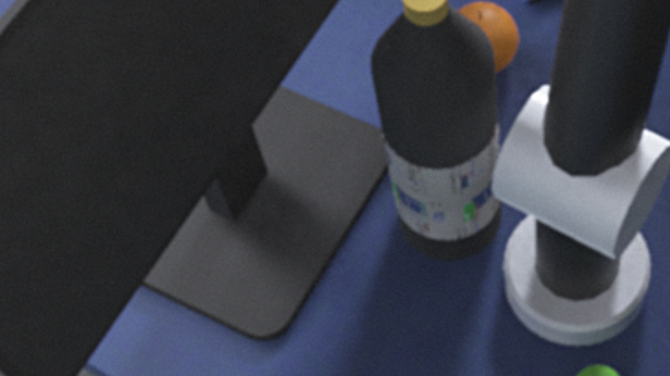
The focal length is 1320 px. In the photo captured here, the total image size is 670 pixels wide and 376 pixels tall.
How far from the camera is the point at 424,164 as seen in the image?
97.0 cm

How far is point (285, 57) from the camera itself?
107.4cm

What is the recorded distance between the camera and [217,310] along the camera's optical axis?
43.43 inches

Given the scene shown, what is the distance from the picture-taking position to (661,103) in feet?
3.790

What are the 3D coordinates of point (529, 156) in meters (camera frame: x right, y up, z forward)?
(0.133, 0.021, 0.896)

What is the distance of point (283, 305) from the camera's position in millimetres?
1098

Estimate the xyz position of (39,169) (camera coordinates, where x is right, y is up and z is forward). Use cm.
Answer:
(-17.9, 1.2, 83.2)

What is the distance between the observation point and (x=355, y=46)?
122.7 centimetres

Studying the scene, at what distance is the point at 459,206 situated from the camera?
1026 millimetres

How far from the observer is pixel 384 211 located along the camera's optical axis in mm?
1139

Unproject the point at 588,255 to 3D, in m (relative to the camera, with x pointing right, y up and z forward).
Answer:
(0.187, -0.051, 0.968)

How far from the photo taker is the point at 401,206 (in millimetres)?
1067
